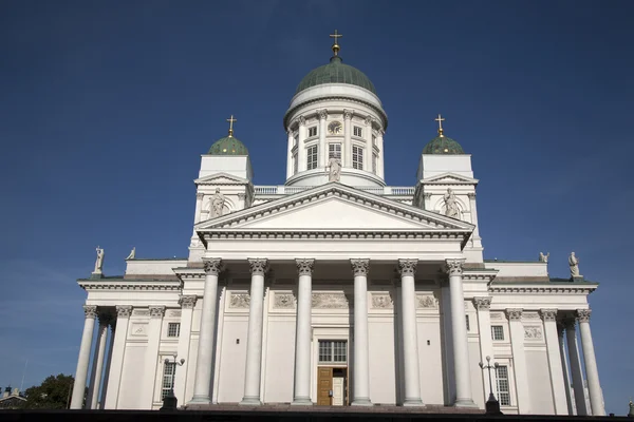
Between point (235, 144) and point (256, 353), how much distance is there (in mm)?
21404

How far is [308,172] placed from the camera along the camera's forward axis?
148ft

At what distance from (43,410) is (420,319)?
71.9 feet

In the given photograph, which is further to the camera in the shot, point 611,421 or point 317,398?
point 317,398

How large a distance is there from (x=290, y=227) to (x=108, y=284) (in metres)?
18.1

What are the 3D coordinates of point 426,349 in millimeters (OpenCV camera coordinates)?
(6089, 7736, 31219)

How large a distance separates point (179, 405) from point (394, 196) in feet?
70.0

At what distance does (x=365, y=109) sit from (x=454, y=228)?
2060 centimetres

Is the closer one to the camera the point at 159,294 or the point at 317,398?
the point at 317,398

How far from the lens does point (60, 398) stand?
63406 mm

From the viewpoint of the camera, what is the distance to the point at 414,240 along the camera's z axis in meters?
30.6

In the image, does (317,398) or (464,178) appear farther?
(464,178)

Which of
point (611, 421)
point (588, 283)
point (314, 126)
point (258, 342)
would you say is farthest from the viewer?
point (314, 126)

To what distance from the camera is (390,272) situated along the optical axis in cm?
3266

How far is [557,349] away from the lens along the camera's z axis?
39.0m

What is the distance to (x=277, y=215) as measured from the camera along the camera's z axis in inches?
1229

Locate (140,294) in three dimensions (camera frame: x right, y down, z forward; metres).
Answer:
(-13.09, 6.21, 41.47)

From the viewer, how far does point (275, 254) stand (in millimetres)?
30578

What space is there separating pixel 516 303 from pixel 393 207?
15674 mm

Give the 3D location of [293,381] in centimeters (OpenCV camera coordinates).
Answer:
(-130, 934, 3069)

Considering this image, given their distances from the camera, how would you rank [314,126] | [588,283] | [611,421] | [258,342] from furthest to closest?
1. [314,126]
2. [588,283]
3. [258,342]
4. [611,421]

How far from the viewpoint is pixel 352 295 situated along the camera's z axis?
3288cm

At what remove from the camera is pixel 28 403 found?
6234 centimetres
